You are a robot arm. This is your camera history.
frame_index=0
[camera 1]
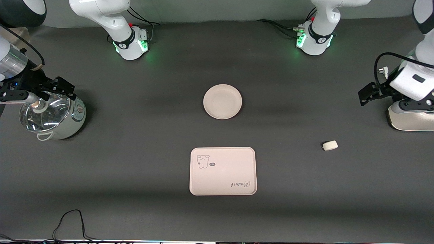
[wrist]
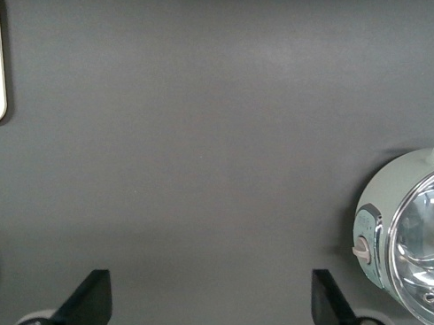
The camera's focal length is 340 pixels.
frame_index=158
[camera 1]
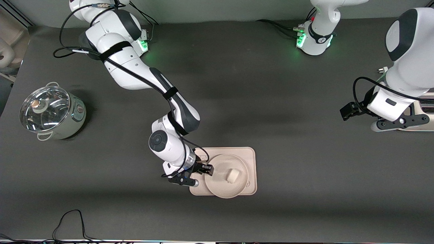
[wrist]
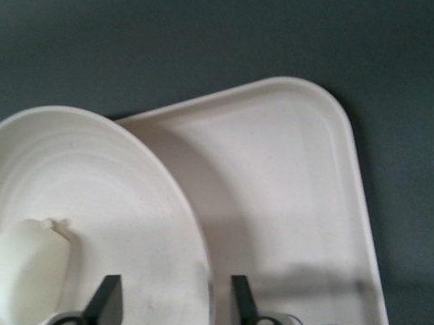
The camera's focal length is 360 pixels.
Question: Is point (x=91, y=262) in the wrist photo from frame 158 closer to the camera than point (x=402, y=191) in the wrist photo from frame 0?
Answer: yes

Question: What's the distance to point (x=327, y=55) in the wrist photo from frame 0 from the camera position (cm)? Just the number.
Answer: 54

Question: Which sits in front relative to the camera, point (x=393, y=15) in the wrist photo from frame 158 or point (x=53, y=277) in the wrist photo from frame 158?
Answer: point (x=393, y=15) in the wrist photo from frame 158

